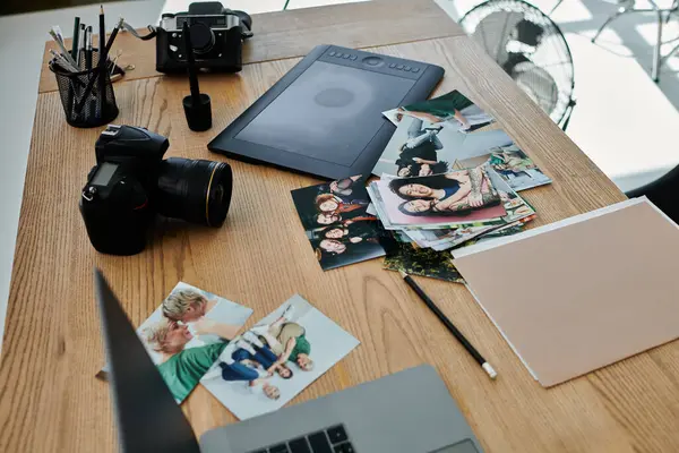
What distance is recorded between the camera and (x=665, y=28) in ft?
9.59

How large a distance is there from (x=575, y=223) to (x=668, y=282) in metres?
0.15

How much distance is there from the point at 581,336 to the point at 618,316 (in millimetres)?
66

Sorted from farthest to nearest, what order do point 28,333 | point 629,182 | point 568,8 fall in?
point 568,8
point 629,182
point 28,333

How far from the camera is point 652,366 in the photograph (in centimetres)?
74

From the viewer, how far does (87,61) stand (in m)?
1.11

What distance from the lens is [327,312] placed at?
31.8 inches

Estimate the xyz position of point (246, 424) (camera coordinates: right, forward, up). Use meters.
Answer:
(-0.10, 0.69, -0.22)

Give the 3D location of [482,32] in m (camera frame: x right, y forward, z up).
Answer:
(0.41, 1.73, 0.55)

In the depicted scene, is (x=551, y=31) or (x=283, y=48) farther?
(x=551, y=31)

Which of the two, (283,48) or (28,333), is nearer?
(28,333)

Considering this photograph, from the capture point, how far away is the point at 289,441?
0.67 metres

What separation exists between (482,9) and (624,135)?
952 mm

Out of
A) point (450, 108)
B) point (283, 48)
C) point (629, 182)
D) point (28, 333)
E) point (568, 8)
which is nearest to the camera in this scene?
point (28, 333)

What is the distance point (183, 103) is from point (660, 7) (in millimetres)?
2786

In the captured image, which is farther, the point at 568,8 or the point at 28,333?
the point at 568,8

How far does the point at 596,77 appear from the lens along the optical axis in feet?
8.59

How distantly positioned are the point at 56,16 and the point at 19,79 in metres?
0.46

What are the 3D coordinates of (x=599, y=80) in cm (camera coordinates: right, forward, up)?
(111, 260, 62)

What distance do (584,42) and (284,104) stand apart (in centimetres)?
216

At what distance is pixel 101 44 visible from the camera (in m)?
1.09

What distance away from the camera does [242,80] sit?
1.28 metres

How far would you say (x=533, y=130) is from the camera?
1.12m
